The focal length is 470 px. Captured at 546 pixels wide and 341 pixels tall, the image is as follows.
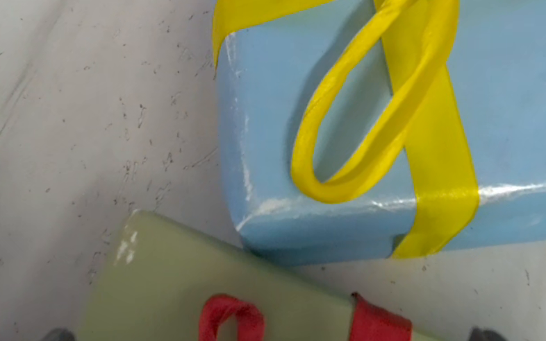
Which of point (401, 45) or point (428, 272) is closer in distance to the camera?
point (401, 45)

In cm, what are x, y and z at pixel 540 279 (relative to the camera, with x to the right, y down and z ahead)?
(11.6, 4.3, 21.1)

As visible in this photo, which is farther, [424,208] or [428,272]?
[428,272]

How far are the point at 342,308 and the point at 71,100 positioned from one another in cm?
17.2

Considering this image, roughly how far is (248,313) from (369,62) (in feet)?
0.274

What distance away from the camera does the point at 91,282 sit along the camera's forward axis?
0.219 meters

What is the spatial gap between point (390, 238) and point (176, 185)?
108 mm

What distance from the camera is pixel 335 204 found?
0.145 metres

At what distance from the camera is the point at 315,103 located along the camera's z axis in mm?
147

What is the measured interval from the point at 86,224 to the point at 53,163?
0.035 m

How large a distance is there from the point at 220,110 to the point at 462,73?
81 mm

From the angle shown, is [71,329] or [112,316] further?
[71,329]

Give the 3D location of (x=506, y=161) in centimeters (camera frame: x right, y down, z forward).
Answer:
(7.2, -0.3, 14.5)

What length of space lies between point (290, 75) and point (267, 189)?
0.037 m

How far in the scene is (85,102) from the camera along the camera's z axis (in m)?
0.242

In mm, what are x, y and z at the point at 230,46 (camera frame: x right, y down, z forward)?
(-15, -41, 160)

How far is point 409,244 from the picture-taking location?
174 mm

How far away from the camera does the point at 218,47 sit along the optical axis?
16.2 centimetres

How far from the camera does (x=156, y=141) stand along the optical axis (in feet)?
0.770

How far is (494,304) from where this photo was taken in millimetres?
209

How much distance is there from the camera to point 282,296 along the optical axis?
0.151 meters
